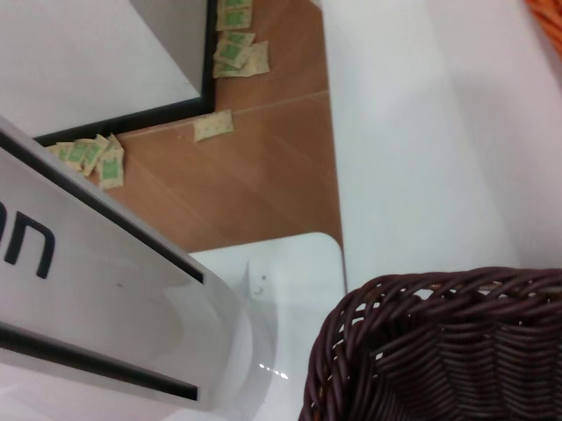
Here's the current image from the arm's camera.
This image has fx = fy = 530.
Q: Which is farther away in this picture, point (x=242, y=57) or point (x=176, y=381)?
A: point (x=242, y=57)
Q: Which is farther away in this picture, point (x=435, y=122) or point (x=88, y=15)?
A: point (x=88, y=15)
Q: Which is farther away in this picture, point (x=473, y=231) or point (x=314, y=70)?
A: point (x=314, y=70)
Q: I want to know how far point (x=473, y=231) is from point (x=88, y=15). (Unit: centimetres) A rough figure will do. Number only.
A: 107
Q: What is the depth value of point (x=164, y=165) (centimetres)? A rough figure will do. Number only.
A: 138
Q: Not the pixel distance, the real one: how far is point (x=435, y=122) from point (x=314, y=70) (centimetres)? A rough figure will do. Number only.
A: 106
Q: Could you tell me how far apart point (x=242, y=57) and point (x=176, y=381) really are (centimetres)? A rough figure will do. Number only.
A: 102
